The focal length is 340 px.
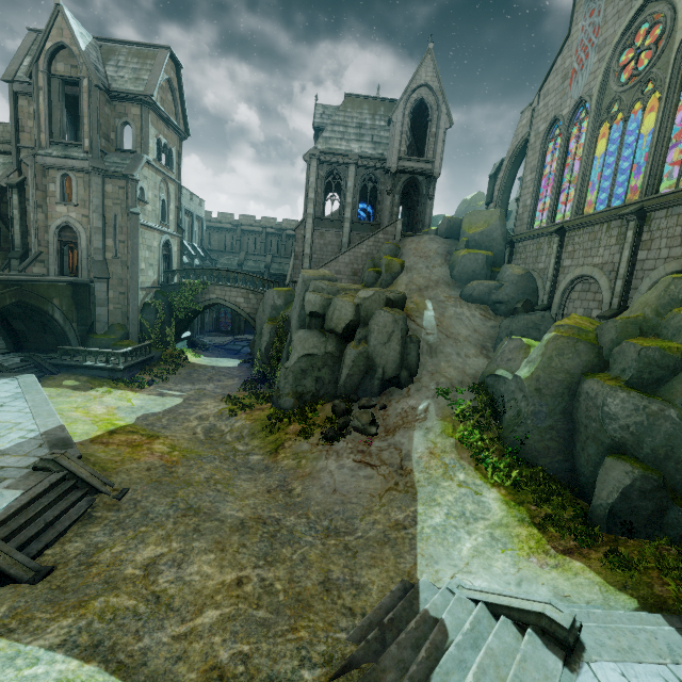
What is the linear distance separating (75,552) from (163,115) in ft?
96.9

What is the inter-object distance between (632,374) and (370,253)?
69.9 feet

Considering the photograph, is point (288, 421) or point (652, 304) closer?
point (652, 304)

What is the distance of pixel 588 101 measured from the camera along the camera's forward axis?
729 inches

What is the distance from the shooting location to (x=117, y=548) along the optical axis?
8.49 m

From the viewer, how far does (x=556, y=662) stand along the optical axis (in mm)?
5852

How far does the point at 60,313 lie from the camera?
2075 cm

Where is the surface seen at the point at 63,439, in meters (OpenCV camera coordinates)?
(-9.53, 3.39, 11.71)

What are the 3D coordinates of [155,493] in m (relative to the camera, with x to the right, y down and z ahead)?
(-5.84, 4.80, 10.70)

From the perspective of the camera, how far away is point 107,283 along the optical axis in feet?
78.5

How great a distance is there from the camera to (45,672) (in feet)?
17.9

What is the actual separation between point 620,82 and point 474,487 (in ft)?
67.1

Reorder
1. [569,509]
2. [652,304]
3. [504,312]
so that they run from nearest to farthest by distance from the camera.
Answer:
[569,509]
[652,304]
[504,312]

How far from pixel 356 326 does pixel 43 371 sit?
18.8 meters

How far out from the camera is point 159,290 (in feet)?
91.0

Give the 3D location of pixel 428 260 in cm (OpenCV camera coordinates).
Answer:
(638, -584, 2473)

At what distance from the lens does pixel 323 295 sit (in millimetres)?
18906

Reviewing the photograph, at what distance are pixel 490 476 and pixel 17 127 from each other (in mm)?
36361

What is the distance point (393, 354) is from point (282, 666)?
11921mm

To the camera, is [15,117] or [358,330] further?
[15,117]

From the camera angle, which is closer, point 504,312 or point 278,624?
point 278,624

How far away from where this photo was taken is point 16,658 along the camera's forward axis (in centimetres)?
561

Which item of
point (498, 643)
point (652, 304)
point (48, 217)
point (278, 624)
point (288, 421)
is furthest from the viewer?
point (48, 217)
